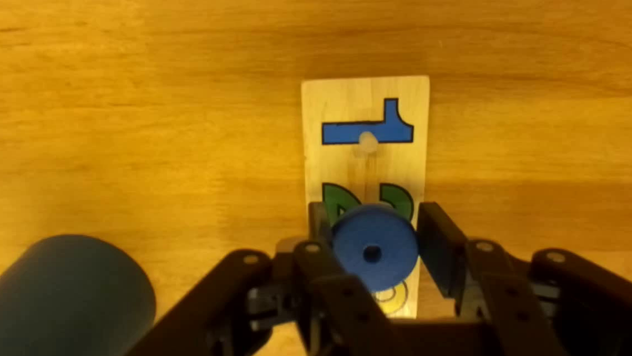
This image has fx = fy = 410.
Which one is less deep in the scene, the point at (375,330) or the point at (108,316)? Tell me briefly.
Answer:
The point at (375,330) is closest.
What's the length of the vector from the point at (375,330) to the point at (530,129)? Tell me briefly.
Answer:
The distance is about 14.4 cm.
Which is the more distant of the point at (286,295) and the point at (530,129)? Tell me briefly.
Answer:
The point at (530,129) is deeper.
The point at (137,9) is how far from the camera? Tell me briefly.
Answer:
The camera is 17.0 cm from the point at (137,9).
